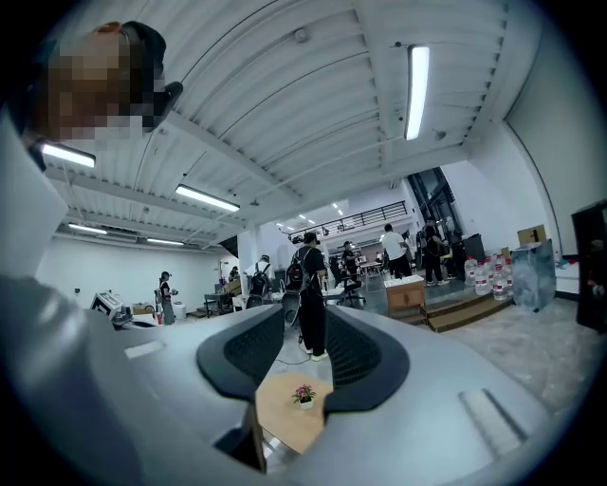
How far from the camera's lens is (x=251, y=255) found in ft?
12.446

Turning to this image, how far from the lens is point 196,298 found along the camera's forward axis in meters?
4.730

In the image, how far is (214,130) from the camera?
128.4cm

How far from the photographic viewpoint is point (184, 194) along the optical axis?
1.783m

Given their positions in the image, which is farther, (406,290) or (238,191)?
(238,191)

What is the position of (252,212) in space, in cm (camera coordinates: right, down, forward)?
(-132.7, -71.0, 364.4)

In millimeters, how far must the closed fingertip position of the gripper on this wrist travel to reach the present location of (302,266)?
1634

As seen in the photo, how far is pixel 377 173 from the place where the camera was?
8.196 feet

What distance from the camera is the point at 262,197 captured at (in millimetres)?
3027

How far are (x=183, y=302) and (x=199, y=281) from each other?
1.048 metres

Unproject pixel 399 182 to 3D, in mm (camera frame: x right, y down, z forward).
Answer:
(4185, -2433, 5283)

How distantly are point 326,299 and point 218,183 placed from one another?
109.86 inches

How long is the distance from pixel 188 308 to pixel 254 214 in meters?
4.705

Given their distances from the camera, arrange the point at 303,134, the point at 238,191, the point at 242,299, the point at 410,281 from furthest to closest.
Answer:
the point at 242,299 → the point at 238,191 → the point at 410,281 → the point at 303,134

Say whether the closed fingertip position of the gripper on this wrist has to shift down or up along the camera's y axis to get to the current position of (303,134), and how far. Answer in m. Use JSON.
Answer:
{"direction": "up", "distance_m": 1.416}

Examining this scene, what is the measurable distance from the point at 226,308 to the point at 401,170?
18.947 feet

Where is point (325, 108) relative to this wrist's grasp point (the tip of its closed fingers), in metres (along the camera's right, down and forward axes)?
(0.266, -1.531, 1.178)

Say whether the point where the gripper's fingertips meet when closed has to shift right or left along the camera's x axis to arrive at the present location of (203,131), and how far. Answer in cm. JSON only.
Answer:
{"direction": "left", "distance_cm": 112.1}

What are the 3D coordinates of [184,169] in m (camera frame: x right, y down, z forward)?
(-1.806, -1.061, 1.691)

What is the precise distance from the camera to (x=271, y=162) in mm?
2056

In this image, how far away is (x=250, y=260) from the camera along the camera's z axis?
4.031 metres

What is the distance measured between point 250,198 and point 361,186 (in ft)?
7.755

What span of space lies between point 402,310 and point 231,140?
3710mm

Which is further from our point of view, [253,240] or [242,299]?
[253,240]

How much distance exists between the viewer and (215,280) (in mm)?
5367

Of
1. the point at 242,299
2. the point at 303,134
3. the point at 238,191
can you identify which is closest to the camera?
the point at 303,134
